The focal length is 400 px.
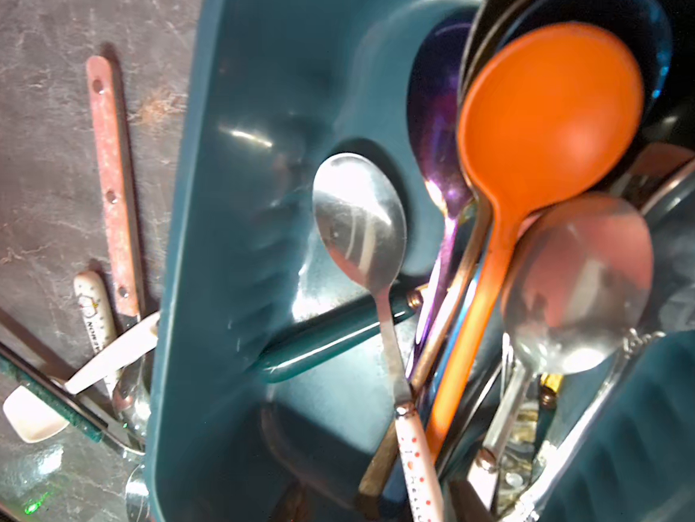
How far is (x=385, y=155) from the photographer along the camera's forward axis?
0.154 meters

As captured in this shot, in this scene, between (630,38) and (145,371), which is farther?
(145,371)

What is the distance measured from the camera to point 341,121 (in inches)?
6.16

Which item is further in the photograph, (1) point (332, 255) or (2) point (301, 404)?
(2) point (301, 404)

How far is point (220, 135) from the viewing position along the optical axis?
11.3cm

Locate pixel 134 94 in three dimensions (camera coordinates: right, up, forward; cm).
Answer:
(-9.7, 7.1, 19.6)

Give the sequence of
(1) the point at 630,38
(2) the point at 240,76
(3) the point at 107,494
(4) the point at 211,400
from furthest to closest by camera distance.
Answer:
(3) the point at 107,494 → (4) the point at 211,400 → (2) the point at 240,76 → (1) the point at 630,38

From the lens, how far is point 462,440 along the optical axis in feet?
0.527

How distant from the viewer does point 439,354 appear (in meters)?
0.140

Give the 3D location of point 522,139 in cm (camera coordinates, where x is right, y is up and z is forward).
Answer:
(4.3, 2.8, 9.7)

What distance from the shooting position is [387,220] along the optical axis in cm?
15.3

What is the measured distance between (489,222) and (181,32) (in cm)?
14.8

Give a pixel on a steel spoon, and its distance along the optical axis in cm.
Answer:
(358, 222), 15.8 cm

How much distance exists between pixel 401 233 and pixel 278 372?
0.087 metres

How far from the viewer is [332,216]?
16.1 centimetres

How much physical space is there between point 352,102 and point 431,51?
37mm

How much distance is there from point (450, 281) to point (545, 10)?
2.95 inches

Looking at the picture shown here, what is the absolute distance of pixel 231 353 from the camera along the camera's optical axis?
6.75 inches
